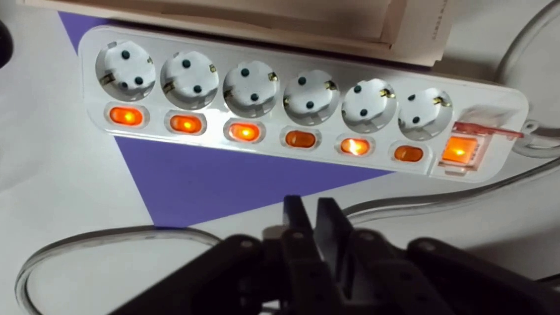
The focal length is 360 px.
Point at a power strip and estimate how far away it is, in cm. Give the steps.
Pixel: (178, 90)
Edges: (82, 76), (513, 138)
Size in the image = √((513 − 82)² + (138 − 76)²) = 435 px
Physical size ≈ 30.8 cm
Depth = focal length × physical size ÷ size in the image = 360 × 30.8 ÷ 435 = 25.5 cm
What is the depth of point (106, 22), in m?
0.253
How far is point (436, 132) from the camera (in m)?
0.270
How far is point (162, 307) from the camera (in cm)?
9.1
